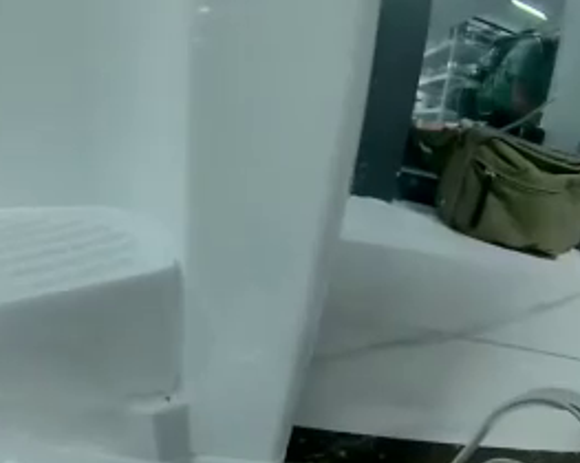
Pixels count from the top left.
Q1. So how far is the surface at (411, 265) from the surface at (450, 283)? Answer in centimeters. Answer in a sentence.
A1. The distance from the surface at (411, 265) to the surface at (450, 283) is 5.5 centimeters.

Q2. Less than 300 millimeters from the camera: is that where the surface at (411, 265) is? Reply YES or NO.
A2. NO

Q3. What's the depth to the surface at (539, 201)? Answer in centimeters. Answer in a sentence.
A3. The surface at (539, 201) lies at roughly 43.2 centimeters from the camera.

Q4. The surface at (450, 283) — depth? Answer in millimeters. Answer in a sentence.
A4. Measured from the camera, the surface at (450, 283) is 372 millimeters away.

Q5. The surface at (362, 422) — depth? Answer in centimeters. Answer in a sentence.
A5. The surface at (362, 422) sits 42.1 centimeters from the camera.

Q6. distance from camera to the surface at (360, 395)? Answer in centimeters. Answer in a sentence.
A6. Looking through the camera, the surface at (360, 395) is about 41.0 centimeters away.

